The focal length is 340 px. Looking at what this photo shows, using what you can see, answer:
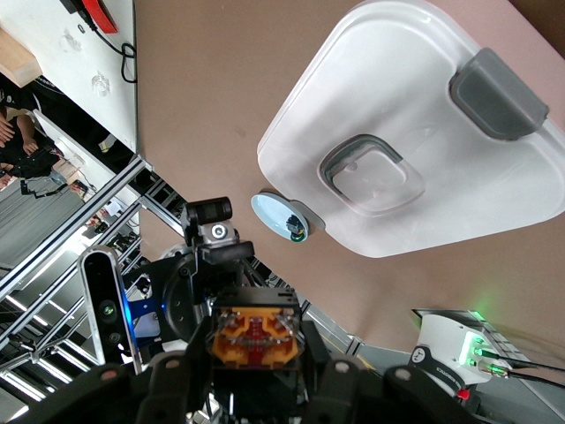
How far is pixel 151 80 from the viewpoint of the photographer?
0.807 meters

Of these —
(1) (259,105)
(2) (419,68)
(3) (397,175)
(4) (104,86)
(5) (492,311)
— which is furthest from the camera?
(4) (104,86)

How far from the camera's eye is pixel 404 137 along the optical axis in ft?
0.966

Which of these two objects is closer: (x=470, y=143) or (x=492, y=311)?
(x=470, y=143)

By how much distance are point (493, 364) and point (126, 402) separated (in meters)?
0.908

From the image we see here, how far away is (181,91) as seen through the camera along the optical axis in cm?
76.7

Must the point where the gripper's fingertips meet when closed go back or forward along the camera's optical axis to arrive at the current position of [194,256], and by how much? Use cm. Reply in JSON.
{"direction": "forward", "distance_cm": 9.2}

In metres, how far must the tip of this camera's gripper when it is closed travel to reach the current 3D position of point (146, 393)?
0.065

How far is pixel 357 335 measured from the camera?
4.667 feet

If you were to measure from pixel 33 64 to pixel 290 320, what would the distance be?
52.68 inches

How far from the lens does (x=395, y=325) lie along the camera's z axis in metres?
1.086

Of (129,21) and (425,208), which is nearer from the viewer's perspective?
(425,208)

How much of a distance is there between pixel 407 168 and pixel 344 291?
2.824 ft

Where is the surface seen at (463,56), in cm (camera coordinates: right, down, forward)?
(11.6, -10.3, 22.1)

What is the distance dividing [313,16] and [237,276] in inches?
14.09

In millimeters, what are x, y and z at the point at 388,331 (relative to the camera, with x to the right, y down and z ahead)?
(358, 406, 1168)

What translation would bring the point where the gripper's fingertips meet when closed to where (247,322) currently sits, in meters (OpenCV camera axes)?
(-0.004, -0.016, -0.027)

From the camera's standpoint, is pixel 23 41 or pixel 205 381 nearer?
pixel 205 381

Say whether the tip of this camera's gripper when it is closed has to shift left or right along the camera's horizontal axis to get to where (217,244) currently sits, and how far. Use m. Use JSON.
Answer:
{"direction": "left", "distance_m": 0.037}

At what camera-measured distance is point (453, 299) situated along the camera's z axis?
0.762 m

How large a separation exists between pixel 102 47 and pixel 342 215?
739mm

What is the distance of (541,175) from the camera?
250 millimetres

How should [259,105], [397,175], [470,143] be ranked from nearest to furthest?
[470,143], [397,175], [259,105]

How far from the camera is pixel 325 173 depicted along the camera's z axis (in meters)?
0.403

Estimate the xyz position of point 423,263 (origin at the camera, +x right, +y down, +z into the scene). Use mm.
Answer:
(295, 107, 725)

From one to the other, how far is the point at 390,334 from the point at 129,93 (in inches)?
43.88

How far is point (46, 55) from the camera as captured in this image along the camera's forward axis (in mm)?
1044
